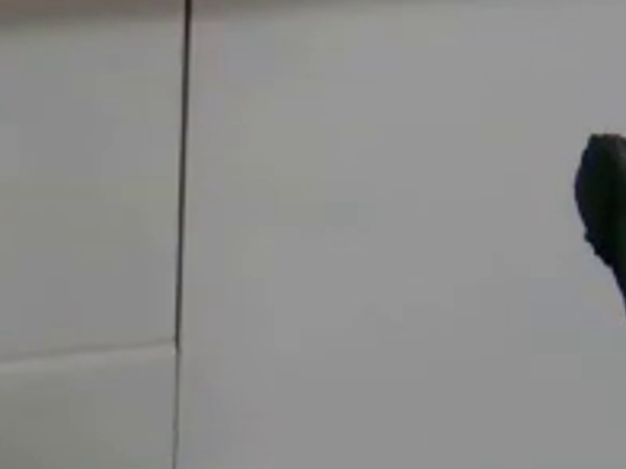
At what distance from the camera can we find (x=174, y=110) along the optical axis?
0.416 m

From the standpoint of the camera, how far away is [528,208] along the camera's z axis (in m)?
0.526

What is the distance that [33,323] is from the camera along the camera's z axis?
1.623 ft

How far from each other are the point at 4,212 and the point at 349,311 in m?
0.197

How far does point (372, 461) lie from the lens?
2.232 ft

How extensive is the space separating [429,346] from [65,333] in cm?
20.4

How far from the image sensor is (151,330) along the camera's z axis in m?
0.523

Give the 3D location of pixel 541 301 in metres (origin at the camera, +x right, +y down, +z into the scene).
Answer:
(0.116, 0.035, 0.591)

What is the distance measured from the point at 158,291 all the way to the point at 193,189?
0.070m

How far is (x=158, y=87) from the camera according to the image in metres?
0.405

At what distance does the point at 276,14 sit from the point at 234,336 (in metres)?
0.204

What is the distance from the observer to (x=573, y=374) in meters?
0.662

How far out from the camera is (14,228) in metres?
0.443

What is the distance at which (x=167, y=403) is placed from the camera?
571mm

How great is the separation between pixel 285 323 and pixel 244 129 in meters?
0.144

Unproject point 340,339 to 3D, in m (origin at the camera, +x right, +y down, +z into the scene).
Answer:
(0.011, 0.056, 0.569)

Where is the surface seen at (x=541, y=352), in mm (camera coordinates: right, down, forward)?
(124, 67, 632)
